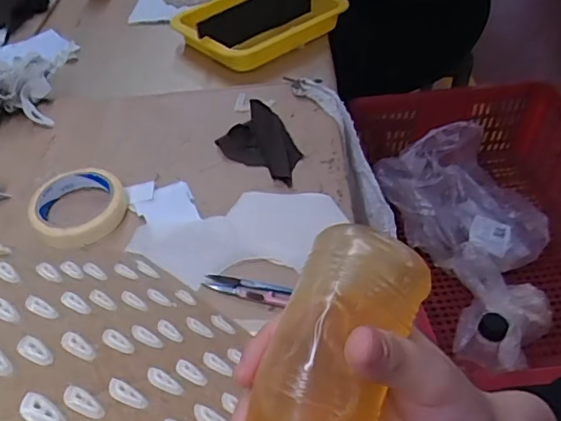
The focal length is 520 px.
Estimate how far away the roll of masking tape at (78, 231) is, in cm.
56.5
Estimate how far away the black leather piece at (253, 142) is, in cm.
63.0
